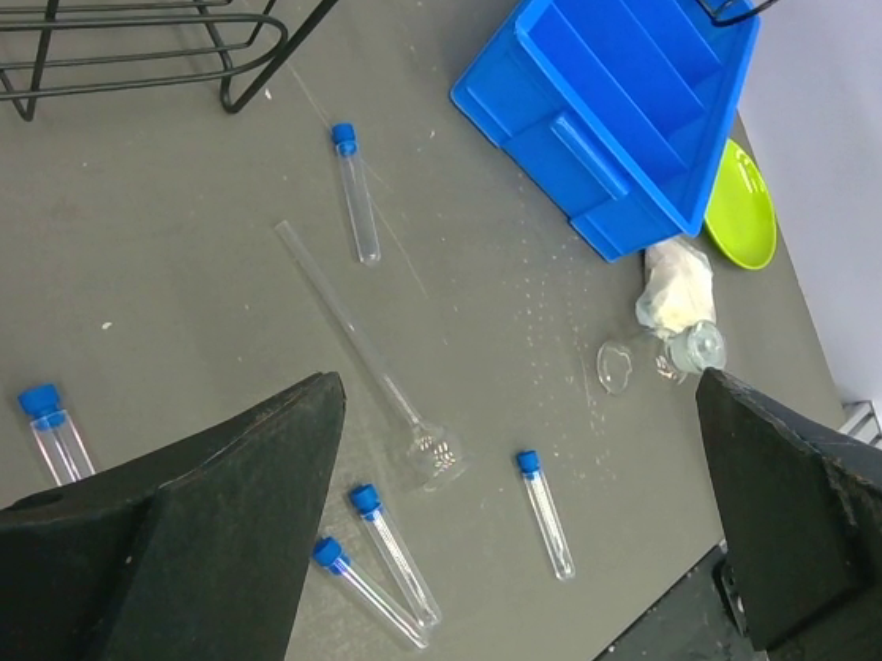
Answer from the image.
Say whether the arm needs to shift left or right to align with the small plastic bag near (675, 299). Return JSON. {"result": "right"}
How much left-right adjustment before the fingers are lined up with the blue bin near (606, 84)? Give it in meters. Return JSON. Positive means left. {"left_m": -0.068}
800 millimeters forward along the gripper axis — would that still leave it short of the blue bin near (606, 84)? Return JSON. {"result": false}
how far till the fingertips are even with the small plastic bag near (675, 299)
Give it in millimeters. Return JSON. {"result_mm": 265}
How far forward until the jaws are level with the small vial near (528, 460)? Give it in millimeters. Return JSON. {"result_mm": 102}
